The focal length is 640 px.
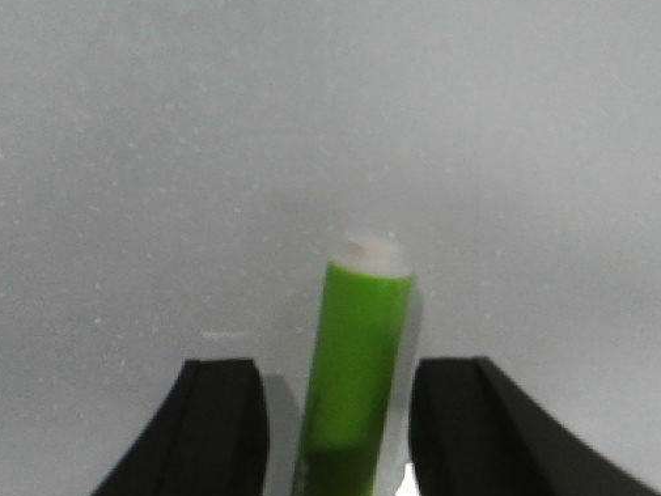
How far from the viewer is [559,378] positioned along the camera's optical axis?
126 millimetres

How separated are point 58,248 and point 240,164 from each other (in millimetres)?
39

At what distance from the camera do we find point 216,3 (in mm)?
118

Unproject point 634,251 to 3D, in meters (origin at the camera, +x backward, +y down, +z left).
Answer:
(-0.123, 0.001, -0.057)

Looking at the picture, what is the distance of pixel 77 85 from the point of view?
12.0 cm

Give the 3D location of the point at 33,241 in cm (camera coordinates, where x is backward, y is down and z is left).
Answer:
(-12.4, -0.1, 5.7)

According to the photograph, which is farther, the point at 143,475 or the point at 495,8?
the point at 495,8

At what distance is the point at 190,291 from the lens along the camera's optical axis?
0.124 m

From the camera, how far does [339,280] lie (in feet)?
0.364

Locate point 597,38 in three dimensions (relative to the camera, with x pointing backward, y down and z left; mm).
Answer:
(-118, -38, -49)

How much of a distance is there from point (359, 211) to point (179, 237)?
35 millimetres

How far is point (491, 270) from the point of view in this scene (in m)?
0.123

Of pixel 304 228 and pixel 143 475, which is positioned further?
pixel 304 228

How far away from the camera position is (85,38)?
0.119 m

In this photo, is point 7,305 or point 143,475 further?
point 7,305

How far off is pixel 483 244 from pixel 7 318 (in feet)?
0.305

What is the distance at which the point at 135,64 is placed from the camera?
0.120 metres

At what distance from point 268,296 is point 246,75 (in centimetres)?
4.2

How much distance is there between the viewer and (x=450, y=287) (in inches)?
4.88

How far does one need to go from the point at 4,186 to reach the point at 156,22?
0.042 m

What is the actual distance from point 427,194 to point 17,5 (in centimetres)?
8.4
